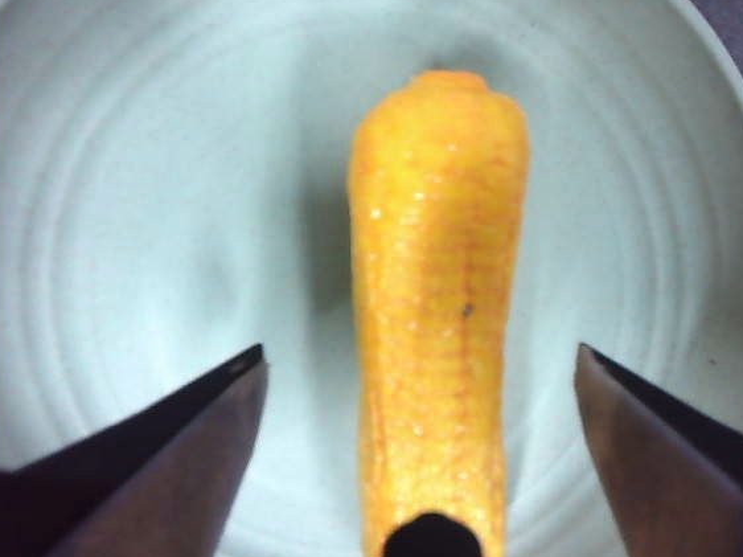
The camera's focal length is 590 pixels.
Would taping a card over the right half of the image leave the plate located at <188, 74> mostly uncovered? yes
If you were moving the plate located at <188, 74> instead, would you move it left or right, as the camera sees it, to put it dead centre? right
